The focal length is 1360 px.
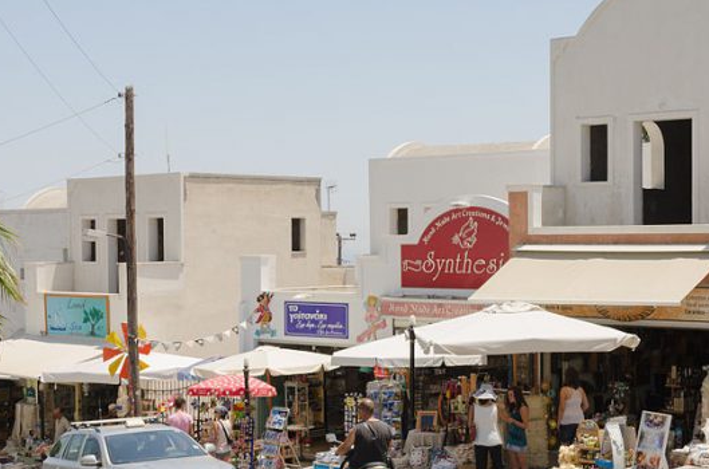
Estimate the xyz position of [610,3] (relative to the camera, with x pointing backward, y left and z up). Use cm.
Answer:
(-2591, -490, 442)

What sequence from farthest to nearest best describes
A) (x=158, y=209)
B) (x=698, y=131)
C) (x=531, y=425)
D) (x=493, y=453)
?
1. (x=158, y=209)
2. (x=698, y=131)
3. (x=531, y=425)
4. (x=493, y=453)

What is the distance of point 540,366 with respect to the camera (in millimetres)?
24859

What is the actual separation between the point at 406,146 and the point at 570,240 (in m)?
16.7

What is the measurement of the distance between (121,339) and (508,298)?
1484 cm

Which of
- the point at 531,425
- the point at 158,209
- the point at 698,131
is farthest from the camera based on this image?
the point at 158,209

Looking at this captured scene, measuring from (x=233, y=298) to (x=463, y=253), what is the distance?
1363cm

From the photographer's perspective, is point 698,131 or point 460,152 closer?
point 698,131

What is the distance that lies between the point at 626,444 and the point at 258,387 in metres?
8.84

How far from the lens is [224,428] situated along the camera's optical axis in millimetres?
23935

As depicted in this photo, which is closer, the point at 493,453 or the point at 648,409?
the point at 493,453

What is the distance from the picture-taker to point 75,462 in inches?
713

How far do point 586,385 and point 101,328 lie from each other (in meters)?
15.8

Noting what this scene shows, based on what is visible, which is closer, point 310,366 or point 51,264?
point 310,366

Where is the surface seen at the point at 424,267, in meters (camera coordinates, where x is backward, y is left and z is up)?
(-27.92, -1.44, -0.68)

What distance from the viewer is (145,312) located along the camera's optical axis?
36.7 meters

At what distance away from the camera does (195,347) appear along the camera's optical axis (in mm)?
35602

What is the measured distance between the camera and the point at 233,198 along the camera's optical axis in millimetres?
39554

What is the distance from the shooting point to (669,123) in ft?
90.8

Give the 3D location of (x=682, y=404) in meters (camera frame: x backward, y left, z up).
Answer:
(-23.17, -5.65, -2.92)

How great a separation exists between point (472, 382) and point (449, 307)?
3.34m

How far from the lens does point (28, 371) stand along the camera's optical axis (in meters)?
32.0

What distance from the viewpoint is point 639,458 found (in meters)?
17.2
